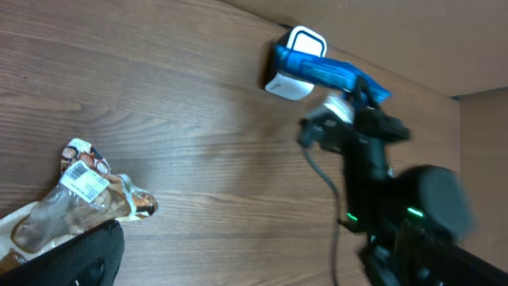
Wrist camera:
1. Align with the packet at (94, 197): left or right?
left
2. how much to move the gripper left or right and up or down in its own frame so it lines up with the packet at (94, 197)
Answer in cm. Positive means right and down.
(-20.7, 13.4)
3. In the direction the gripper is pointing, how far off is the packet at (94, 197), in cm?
19.3
